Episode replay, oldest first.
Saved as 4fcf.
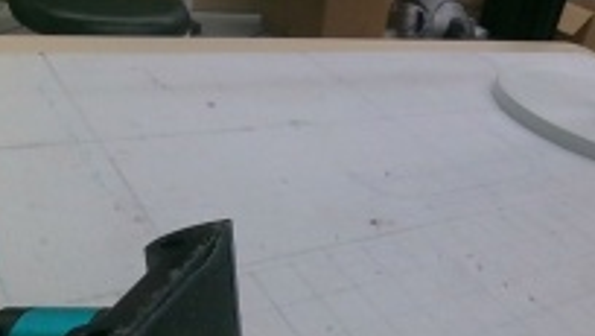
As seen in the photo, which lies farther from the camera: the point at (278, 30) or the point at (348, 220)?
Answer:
The point at (278, 30).
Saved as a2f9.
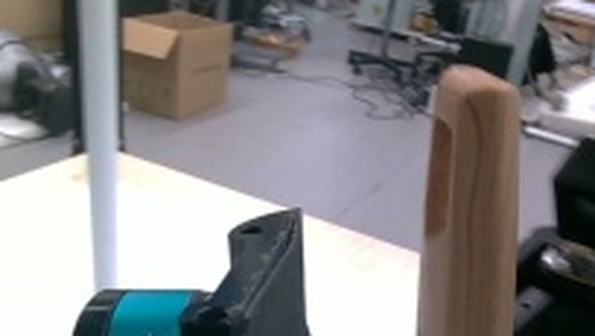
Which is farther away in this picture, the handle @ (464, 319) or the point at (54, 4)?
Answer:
The point at (54, 4).
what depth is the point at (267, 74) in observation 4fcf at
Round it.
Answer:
Approx. 20 inches.
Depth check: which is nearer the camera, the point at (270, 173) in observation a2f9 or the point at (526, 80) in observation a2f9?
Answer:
The point at (270, 173) in observation a2f9.
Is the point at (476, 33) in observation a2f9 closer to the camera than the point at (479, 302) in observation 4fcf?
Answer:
Nope.
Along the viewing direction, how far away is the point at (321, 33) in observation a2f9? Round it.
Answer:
Approx. 176 inches.
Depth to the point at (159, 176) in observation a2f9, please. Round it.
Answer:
Approx. 29 inches.
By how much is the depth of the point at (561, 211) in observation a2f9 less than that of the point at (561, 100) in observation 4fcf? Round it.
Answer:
13 inches.
